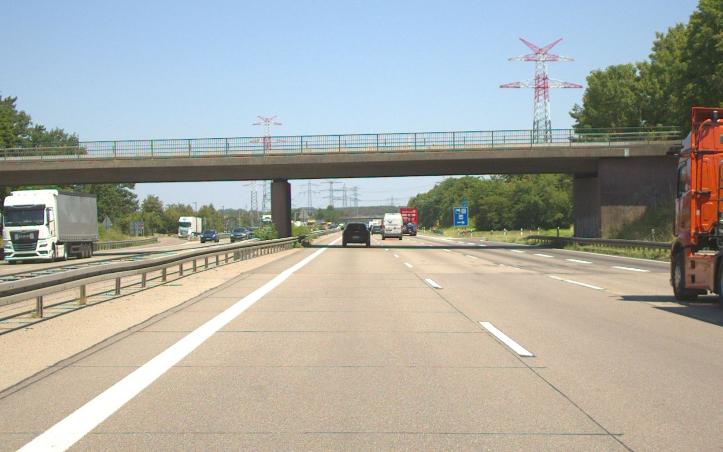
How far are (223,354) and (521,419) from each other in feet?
20.5

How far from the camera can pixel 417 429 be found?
1122cm

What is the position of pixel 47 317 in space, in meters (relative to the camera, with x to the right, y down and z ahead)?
(-5.03, 1.45, 24.21)

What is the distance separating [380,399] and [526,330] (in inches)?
350

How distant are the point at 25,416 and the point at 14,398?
48.2 inches

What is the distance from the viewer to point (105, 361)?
1653 cm

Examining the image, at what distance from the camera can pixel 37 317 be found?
80.8 ft

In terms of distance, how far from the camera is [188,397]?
43.0 ft

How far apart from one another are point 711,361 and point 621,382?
2743 mm

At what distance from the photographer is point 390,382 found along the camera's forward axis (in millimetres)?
14375

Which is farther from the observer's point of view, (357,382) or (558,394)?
(357,382)

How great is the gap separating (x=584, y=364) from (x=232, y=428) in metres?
6.21

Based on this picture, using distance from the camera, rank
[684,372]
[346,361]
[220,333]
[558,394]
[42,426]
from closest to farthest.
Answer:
[42,426], [558,394], [684,372], [346,361], [220,333]

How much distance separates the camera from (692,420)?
38.9 ft

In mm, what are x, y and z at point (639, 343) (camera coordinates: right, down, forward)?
(3573, 1499, 19322)

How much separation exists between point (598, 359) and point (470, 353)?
151 centimetres

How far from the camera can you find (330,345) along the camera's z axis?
18.8m

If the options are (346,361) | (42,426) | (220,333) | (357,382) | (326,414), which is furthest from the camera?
(220,333)

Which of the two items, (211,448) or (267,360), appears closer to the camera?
(211,448)

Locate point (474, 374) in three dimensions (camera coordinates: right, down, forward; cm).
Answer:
(113, 148, 1512)

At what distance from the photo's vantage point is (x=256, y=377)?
1476 cm

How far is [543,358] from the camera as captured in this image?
17170 millimetres

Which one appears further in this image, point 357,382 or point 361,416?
point 357,382
